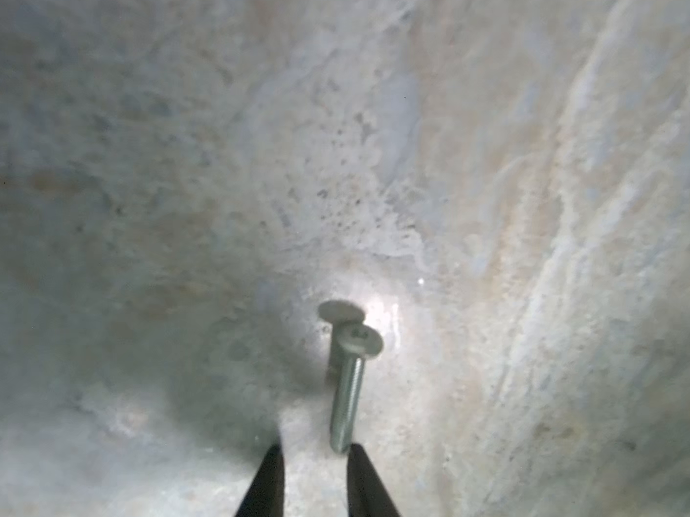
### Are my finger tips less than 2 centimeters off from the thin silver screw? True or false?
false

